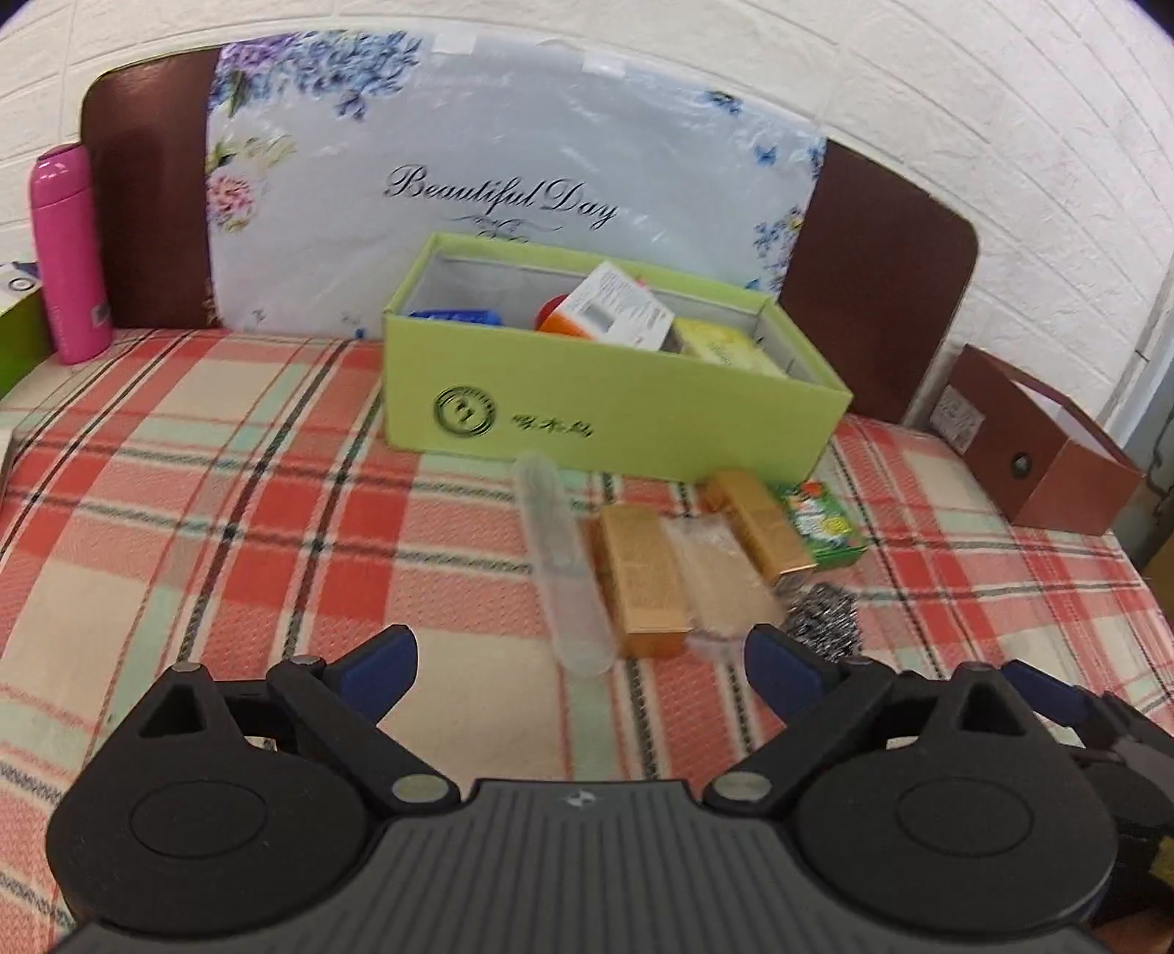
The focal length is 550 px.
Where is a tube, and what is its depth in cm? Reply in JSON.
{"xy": [560, 565], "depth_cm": 27.3}
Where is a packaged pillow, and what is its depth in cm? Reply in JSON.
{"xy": [499, 169], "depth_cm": 34.7}
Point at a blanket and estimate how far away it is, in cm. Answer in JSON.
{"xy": [219, 514], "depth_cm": 24.9}
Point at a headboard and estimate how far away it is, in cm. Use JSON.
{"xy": [872, 271], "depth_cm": 41.7}
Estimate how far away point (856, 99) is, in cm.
33.0
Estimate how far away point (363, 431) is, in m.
0.322
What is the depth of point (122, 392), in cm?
29.7
